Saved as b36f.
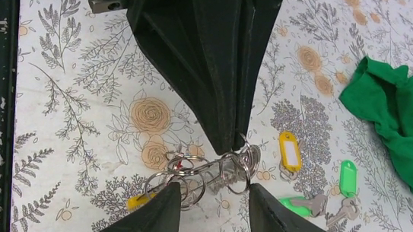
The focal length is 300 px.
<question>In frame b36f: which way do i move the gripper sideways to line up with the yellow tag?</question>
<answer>right</answer>
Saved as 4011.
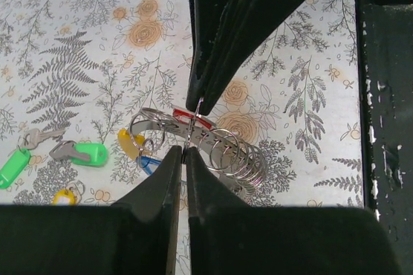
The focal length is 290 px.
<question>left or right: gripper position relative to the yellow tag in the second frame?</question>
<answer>right</answer>
